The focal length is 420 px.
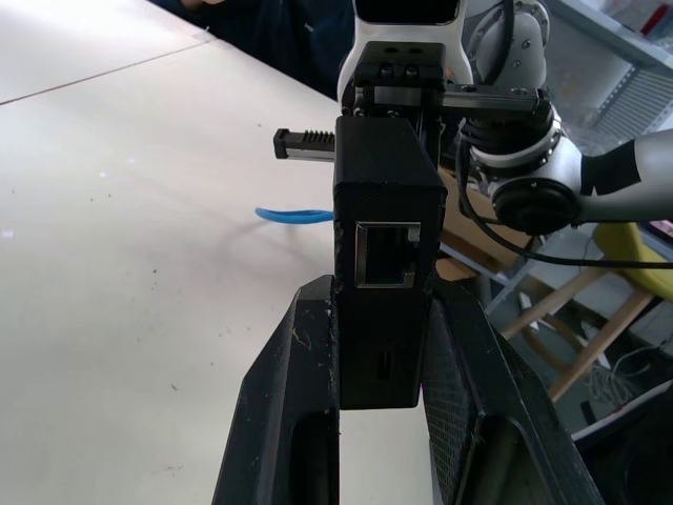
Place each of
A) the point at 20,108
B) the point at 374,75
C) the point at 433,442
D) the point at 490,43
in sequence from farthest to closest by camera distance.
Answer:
the point at 20,108 > the point at 490,43 > the point at 374,75 > the point at 433,442

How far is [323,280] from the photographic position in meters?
0.09

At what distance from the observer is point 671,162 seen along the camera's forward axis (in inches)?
11.26

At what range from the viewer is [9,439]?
0.552 feet

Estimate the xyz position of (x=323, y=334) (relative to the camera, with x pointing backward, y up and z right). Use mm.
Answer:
(-72, -14, -2)

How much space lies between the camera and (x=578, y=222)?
33.0cm

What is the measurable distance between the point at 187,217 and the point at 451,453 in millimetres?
287

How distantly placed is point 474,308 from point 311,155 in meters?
0.14

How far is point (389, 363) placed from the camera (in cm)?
8.9

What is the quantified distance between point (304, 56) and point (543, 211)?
0.54 m

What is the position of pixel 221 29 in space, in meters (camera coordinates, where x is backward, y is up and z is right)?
(-0.679, 0.372, -0.191)

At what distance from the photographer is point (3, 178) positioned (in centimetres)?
26.3

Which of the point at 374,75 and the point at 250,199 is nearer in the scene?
the point at 374,75

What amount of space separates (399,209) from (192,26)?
74.6cm

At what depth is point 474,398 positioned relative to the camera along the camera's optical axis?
0.200 ft

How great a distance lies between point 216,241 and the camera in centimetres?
31.0

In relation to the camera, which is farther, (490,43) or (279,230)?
(279,230)

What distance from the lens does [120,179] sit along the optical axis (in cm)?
31.2

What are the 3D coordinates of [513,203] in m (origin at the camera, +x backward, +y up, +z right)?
(-0.318, 0.039, 0.137)

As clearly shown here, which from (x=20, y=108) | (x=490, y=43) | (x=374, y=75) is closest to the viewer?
(x=374, y=75)

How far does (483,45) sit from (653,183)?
16.1cm

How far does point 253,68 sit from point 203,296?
0.52 meters
